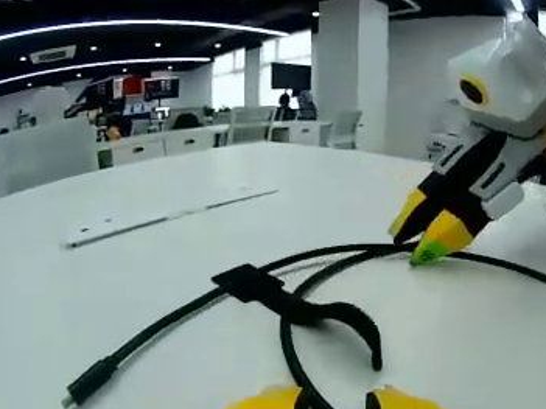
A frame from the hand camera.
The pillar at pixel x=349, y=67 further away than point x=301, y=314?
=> Yes
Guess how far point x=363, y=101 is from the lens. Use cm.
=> 386.5 cm
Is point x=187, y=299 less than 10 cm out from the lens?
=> No
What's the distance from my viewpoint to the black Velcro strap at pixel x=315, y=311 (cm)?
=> 17.1 cm
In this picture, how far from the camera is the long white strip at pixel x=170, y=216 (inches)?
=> 14.6 in
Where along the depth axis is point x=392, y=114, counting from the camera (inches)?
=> 178.0 in
